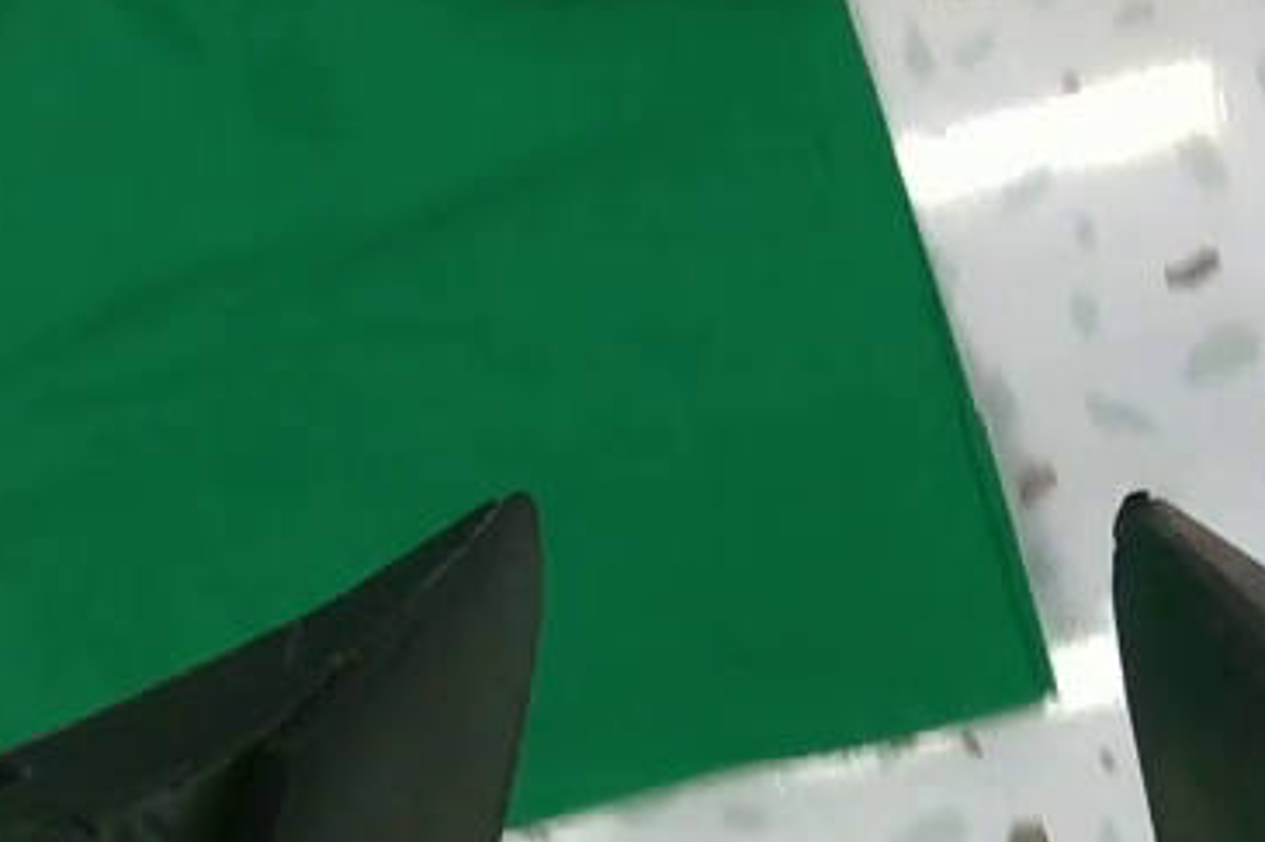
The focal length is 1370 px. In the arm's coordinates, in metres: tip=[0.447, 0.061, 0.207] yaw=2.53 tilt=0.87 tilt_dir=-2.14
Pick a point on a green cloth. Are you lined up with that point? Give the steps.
Green cloth: at (348, 136)
Spot straight below the gripper: (866, 433)
Gap right in the image ≈ -0.128 m
Gap up in the image ≈ 0.073 m
Image right, in the arm's axes = (cos(yaw), sin(yaw)) = (cos(2.53), sin(2.53)) = (-0.819, 0.574)
Image up, in the arm's axes = (-sin(yaw), cos(yaw)) = (-0.574, -0.819)
Move = gap right × image right + gap up × image up = -0.128 × (-0.819, 0.574) + 0.073 × (-0.574, -0.819) = (0.063, -0.133) m
Target = tip + move = (0.447, 0.061) + (0.063, -0.133) = (0.510, -0.072) m
Length of the move = √(0.063² + (-0.133)²) = 0.147 m
Lined up (within 0.02 m)? 0.147 ≥ 0.02, so no
